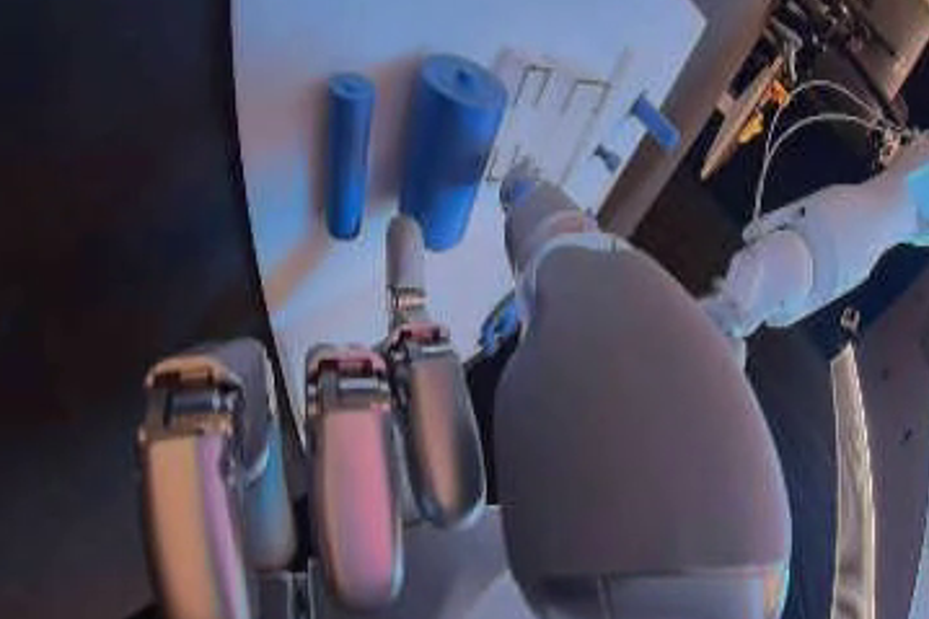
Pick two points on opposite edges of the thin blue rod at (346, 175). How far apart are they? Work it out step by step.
Actual size: about 4.9 cm
Endpoints: (344, 239), (351, 76)
Size in pixels = sqrt((351 - 344)^2 + (239 - 76)^2) = 163 px
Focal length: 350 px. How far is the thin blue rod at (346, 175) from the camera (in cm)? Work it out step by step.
Distance from the camera = focal length * actual size / size in pixels = 350 * 4.9 / 163 = 10.5 cm
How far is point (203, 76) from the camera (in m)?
0.07
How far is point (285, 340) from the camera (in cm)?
15.9
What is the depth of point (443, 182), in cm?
12.7
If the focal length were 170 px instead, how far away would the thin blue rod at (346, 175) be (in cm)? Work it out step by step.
Distance from the camera = focal length * actual size / size in pixels = 170 * 4.9 / 163 = 5.1 cm
